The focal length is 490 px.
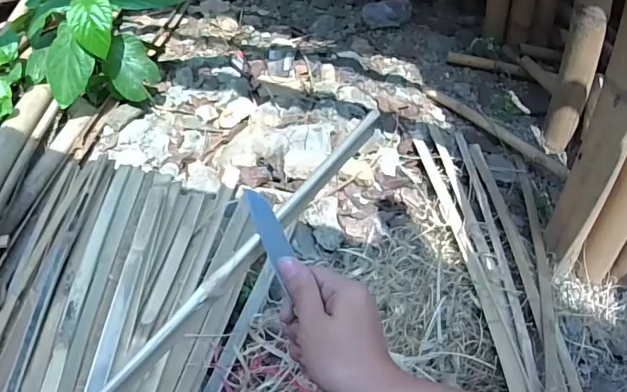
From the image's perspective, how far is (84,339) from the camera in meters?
0.693

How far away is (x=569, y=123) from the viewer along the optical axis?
1168 millimetres

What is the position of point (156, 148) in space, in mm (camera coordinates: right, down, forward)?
(-373, -121, 1132)

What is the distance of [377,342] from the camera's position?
13.03 inches

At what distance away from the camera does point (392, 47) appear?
1.497 metres

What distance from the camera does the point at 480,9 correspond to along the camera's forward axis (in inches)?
63.04

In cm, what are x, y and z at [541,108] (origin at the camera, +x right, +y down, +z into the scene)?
(65.6, -26.3, 126.6)

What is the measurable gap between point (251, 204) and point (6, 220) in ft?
2.473

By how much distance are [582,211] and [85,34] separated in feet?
3.509

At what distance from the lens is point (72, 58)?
100.0cm

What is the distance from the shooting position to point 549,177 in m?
1.153

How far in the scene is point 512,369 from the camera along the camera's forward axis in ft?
2.240

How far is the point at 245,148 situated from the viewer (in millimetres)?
1123

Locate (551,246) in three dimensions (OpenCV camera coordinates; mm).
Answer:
(476, 79, 881)
